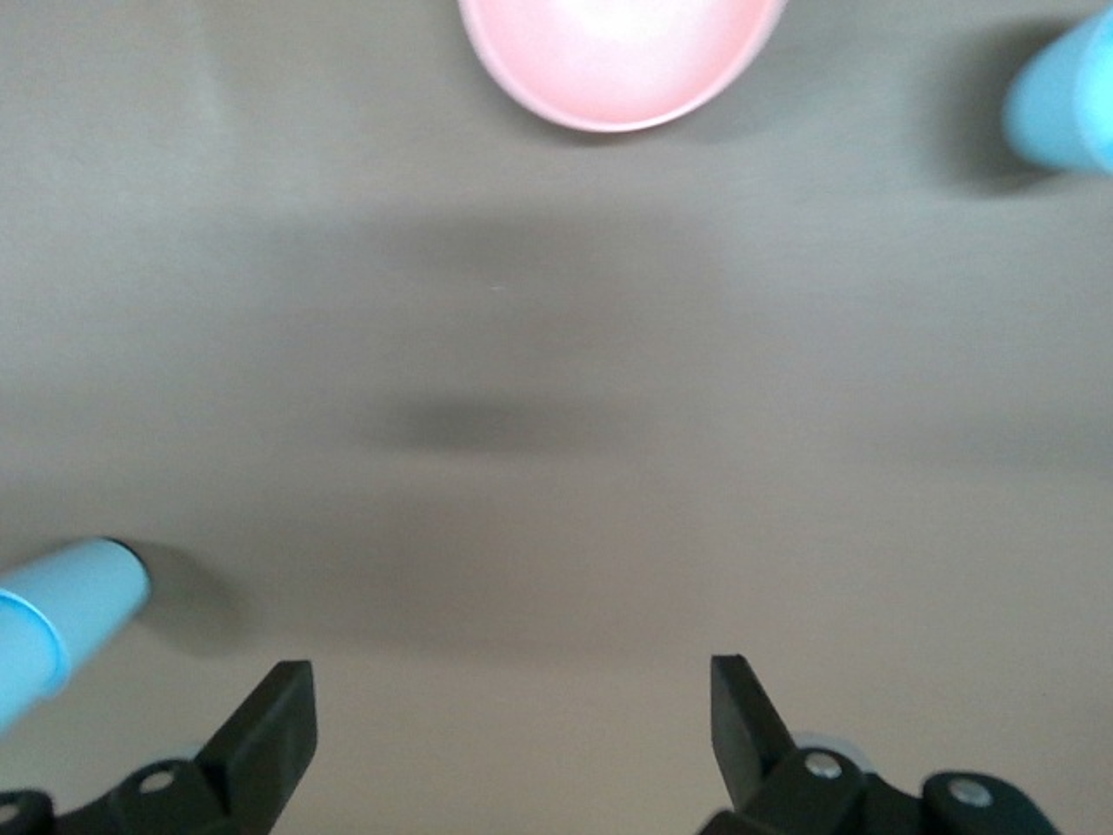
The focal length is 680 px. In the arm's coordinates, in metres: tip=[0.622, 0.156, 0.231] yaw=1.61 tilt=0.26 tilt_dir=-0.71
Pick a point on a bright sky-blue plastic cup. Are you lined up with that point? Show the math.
Bright sky-blue plastic cup: pixel (1061, 96)
Where the gripper would land: (610, 403)
Gap right in the picture ≈ 0.187 m
Gap up in the picture ≈ 0.149 m
Picture right, in the arm's axes = (cos(yaw), sin(yaw)) = (cos(1.61), sin(1.61)) = (-0.039, 0.999)
Picture up, in the arm's axes = (-sin(yaw), cos(yaw)) = (-0.999, -0.039)
Move = gap right × picture right + gap up × picture up = 0.187 × (-0.039, 0.999) + 0.149 × (-0.999, -0.039) = (-0.156, 0.181) m
Target = tip + move = (0.622, 0.156) + (-0.156, 0.181) = (0.466, 0.337) m
Distance to move = √((-0.156)² + 0.181²) = 0.239 m
Lined up (within 0.02 m)? 0.239 ≥ 0.02, so no
